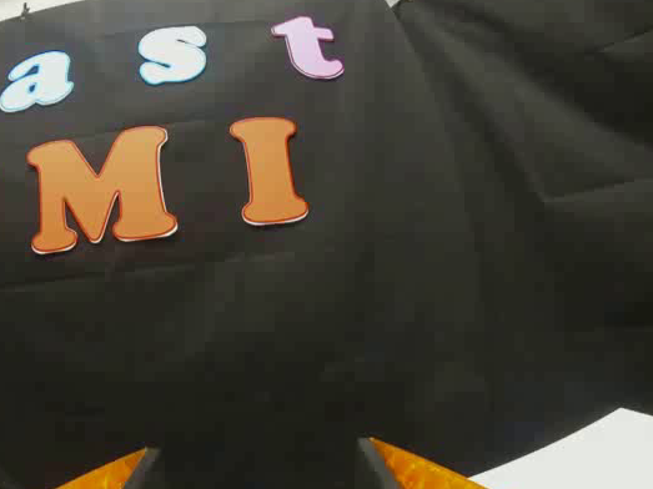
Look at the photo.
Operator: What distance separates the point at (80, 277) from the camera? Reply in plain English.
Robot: Somewhere near 35.9 inches.
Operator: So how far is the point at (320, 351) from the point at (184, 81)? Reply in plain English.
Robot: Approximately 38.9 inches.
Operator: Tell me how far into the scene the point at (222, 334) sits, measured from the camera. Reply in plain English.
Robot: Depth: 39.1 inches.
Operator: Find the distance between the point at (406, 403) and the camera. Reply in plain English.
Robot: Around 42.7 inches.
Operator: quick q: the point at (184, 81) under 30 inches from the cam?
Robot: no
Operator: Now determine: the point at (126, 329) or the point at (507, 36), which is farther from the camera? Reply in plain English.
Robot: That's the point at (507, 36).
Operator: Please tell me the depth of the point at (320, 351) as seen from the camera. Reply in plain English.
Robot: About 41.6 inches.
